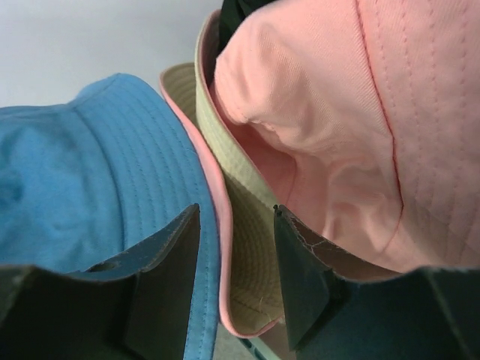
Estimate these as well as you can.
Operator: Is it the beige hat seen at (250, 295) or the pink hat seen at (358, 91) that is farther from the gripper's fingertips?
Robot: the pink hat
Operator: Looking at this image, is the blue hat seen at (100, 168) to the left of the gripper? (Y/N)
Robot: Y
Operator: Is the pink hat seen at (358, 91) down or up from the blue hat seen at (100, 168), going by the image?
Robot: up
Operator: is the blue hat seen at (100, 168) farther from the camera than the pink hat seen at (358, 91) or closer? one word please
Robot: farther
